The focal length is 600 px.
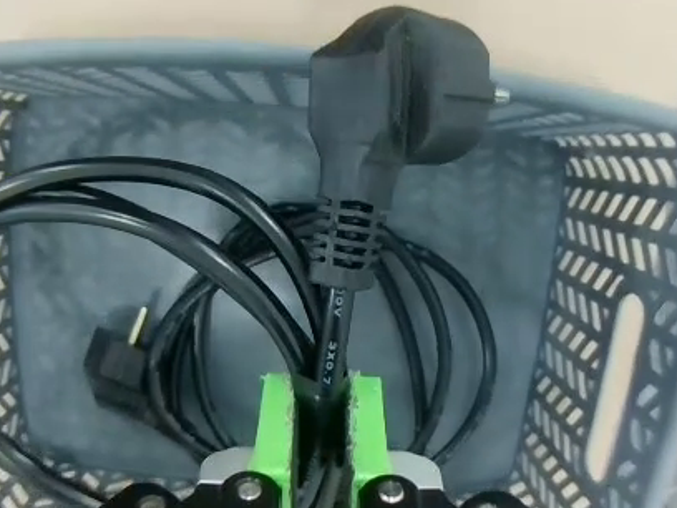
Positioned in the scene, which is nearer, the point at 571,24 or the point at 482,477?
the point at 571,24

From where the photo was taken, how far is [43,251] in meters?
0.287

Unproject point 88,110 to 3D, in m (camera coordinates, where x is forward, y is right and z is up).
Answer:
(0.273, -0.123, 0.069)

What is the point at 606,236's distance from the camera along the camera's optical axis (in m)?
0.246

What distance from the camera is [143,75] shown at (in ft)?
0.604

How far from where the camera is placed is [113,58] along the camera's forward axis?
6.22 inches

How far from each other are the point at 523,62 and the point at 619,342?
144 mm

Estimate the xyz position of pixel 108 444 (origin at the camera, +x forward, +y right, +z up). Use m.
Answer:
(0.310, -0.129, -0.105)

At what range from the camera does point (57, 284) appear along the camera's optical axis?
0.955ft

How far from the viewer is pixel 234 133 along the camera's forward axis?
0.279 m

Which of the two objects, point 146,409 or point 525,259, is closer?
point 146,409

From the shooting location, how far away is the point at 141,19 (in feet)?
0.884

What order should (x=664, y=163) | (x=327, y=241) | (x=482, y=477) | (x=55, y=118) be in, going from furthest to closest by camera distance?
(x=482, y=477), (x=55, y=118), (x=664, y=163), (x=327, y=241)

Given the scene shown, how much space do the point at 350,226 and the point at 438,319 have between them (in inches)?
6.01

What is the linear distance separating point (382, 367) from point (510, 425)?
0.083 metres

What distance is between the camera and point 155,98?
0.273 meters

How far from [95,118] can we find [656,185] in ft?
0.826

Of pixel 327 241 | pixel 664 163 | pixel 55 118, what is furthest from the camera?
pixel 55 118

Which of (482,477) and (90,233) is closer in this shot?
(90,233)

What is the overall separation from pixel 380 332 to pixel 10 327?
0.645ft

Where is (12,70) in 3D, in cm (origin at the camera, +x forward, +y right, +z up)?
(16.8, -10.5, 5.8)

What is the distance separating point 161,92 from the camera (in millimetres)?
250

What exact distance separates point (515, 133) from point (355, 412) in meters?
0.195
